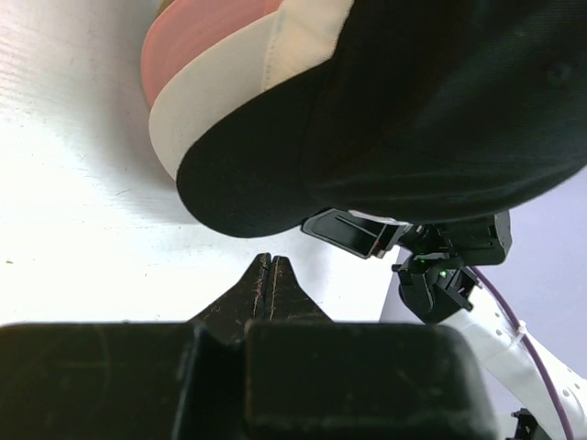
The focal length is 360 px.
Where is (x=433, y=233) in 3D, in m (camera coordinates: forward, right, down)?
(0.395, 0.162, 0.011)

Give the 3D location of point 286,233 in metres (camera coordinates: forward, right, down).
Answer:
(0.437, 0.000, 0.012)

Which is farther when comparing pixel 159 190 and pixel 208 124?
pixel 159 190

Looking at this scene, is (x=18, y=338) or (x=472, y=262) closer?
(x=18, y=338)

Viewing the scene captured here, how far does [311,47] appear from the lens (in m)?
0.141

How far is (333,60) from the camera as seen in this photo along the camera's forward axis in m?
0.137

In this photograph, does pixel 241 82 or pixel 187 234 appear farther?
pixel 187 234

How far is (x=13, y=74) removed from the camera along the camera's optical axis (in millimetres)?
185

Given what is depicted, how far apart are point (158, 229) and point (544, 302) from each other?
0.783 metres

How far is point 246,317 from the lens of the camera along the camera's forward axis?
0.274ft

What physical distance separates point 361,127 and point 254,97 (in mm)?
55

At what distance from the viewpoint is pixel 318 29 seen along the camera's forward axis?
137 mm

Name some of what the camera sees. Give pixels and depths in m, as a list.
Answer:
- black brim [265, 174]: 0.183 m

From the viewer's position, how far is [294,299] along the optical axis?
0.315ft

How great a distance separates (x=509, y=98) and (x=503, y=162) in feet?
0.082

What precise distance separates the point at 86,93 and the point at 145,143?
50mm

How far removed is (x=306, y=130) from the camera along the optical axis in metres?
0.156

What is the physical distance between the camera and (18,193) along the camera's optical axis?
20.2 centimetres
